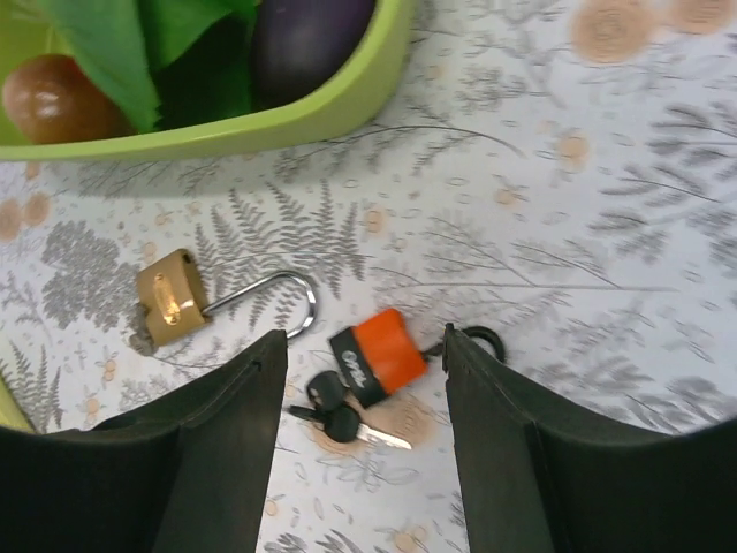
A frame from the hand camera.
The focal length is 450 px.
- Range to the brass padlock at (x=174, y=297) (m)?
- Close to 0.308m.
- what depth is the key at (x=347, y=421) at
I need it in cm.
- Its depth is about 26.5cm.
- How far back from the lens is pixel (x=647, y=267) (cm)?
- Roughly 22.3cm.
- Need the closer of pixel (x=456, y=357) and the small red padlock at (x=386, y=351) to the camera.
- Pixel (x=456, y=357) is closer to the camera.
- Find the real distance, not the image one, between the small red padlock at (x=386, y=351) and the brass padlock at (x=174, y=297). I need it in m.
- About 0.158m, straight-line.
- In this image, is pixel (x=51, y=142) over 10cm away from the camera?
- Yes.
